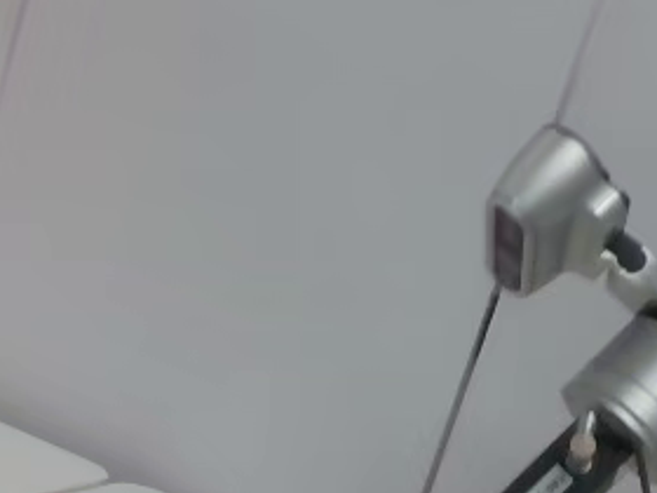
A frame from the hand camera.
I want to know how far the surface at [454, 62] is from the camera. (Unit: millimeters) No need to be exact.
843

Depth reading at the surface at [590, 219] (millimeters)? No need to be exact.
591

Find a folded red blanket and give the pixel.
no folded red blanket in this image

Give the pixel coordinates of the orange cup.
not in frame

